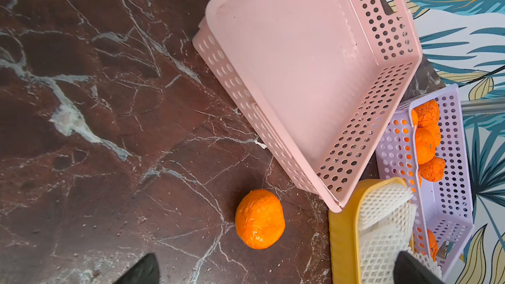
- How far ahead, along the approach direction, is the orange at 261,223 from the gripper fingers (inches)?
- Roughly 5.2 in ahead of the tips.
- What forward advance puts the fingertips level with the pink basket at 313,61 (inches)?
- 12.8 in ahead.
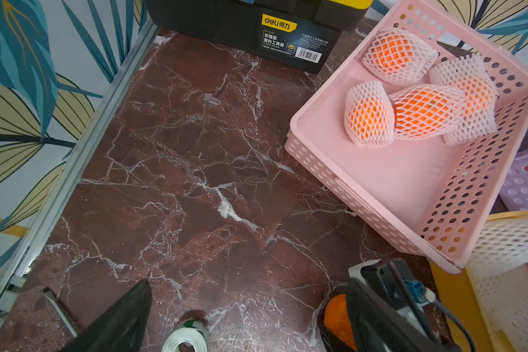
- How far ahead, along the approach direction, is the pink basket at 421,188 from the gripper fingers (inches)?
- Roughly 8.8 in ahead of the tips.
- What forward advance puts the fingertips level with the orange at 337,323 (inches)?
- 3.0 in ahead.
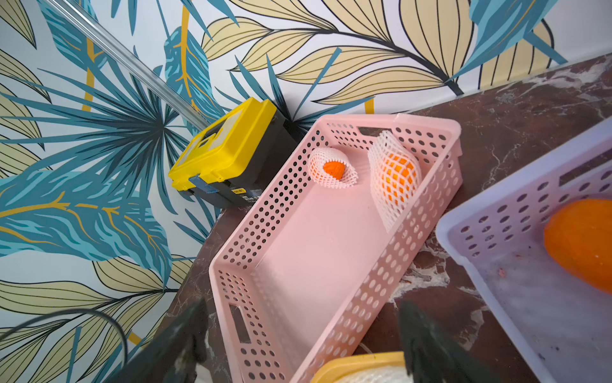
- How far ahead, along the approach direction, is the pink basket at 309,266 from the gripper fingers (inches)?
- Roughly 7.7 in ahead of the tips.
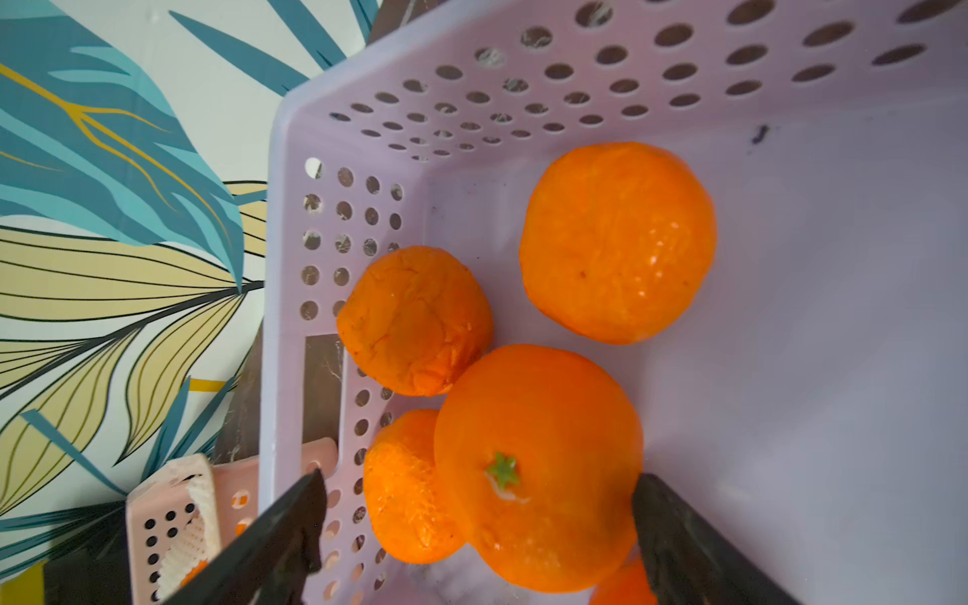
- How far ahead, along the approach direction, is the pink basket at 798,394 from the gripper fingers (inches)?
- Roughly 0.9 in ahead of the tips.
